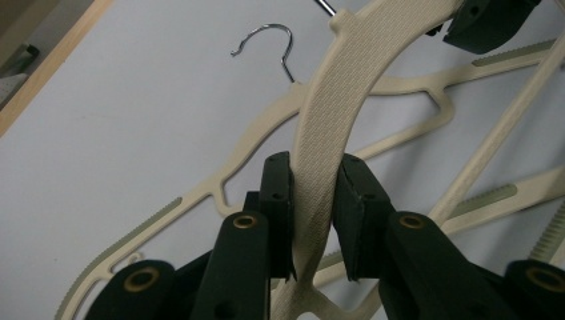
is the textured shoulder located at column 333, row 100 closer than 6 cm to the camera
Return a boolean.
false
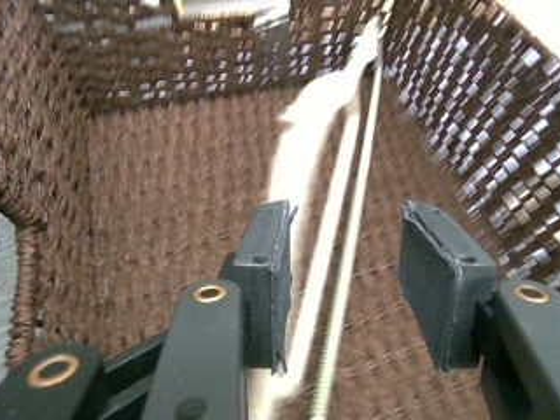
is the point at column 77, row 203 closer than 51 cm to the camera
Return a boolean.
true
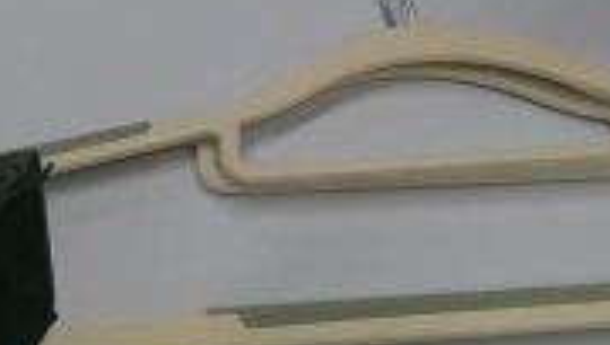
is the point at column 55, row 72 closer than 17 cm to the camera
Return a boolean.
false
